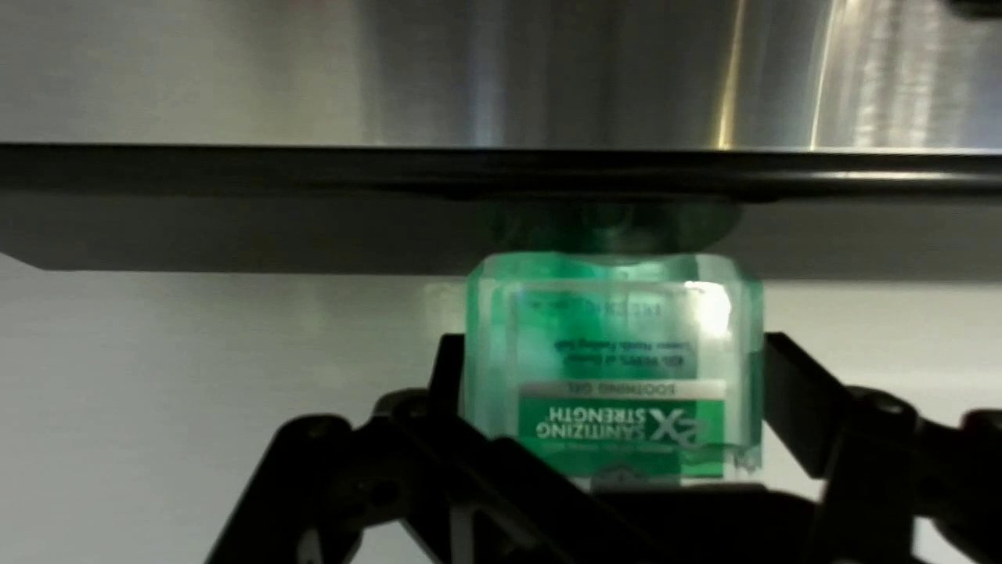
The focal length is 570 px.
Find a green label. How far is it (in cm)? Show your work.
Position in the image: (638, 428)
Opposite edges: (518, 429), (723, 429)
Apparent size = 723 - 518 = 205 px
Physical size: about 4.6 cm
Distance from the camera = focal length * physical size / apparent size = 570 * 4.6 / 205 = 12.8 cm
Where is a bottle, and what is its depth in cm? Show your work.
Position in the image: (614, 366)
Opposite edges: (464, 369), (761, 372)
Apparent size = sqrt((761 - 464)^2 + (372 - 369)^2) = 297 px
Physical size: about 7.0 cm
Distance from the camera = focal length * physical size / apparent size = 570 * 7.0 / 297 = 13.4 cm
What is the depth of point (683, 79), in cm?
12.2
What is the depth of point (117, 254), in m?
0.157
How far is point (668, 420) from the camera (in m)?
0.130
